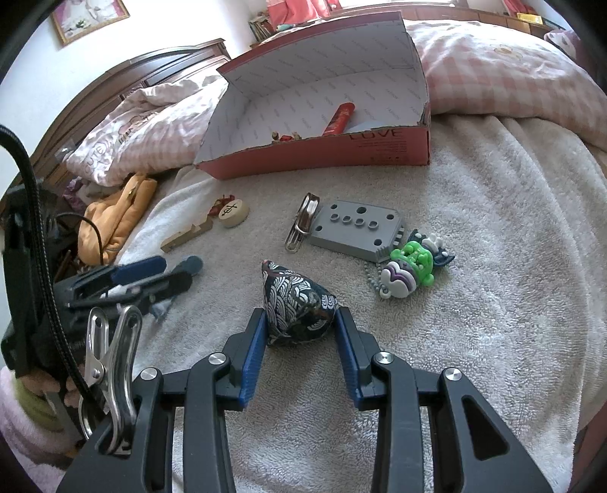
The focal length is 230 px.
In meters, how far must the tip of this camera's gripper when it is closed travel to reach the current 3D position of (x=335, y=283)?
0.030

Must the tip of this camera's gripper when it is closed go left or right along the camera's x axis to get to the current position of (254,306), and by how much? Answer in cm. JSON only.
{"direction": "left", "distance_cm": 3.5}

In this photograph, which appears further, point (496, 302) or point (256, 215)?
point (256, 215)

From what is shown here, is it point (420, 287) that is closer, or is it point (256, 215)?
point (420, 287)

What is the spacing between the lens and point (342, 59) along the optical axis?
0.225 meters

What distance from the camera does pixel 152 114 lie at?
60.3cm

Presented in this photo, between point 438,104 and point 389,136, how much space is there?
12.8 centimetres

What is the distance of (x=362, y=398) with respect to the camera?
64 millimetres

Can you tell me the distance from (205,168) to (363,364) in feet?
0.980

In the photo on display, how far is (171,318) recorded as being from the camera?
18.0 cm

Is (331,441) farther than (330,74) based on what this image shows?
No

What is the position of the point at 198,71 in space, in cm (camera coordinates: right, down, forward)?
(-76.8, -134.4, 117.9)

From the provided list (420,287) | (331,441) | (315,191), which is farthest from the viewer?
(315,191)

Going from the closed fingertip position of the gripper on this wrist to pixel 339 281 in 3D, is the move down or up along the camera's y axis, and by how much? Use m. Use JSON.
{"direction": "up", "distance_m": 0.020}

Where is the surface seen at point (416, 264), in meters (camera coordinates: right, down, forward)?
(0.059, 0.005, 0.113)

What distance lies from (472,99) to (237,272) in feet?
1.028

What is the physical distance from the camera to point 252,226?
0.691 feet

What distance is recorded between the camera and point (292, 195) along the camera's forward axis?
216mm

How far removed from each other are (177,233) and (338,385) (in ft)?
0.771

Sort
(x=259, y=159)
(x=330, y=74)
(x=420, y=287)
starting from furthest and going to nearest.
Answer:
(x=330, y=74), (x=259, y=159), (x=420, y=287)

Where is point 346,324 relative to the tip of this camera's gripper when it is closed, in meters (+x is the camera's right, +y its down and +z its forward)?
(0.018, -0.005, -0.028)

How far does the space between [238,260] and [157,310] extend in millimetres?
99

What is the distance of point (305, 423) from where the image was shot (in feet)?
0.321

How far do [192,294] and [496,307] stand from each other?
22.5 cm

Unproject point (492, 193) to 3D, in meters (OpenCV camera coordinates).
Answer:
(0.147, -0.048, 0.132)

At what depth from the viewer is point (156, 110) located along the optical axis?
629 millimetres

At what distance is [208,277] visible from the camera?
19.2 cm
